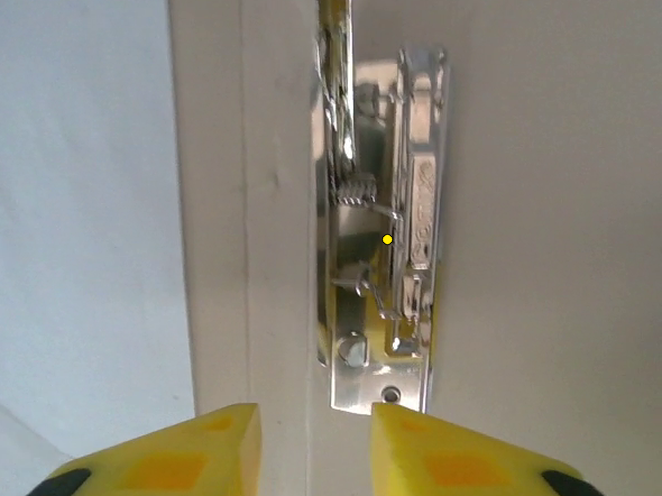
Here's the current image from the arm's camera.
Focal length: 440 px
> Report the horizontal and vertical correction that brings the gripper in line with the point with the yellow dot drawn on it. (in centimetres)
Just 2.0 centimeters to the right and 2.4 centimeters up.
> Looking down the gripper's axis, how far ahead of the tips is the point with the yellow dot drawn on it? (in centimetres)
4.7 centimeters or so.
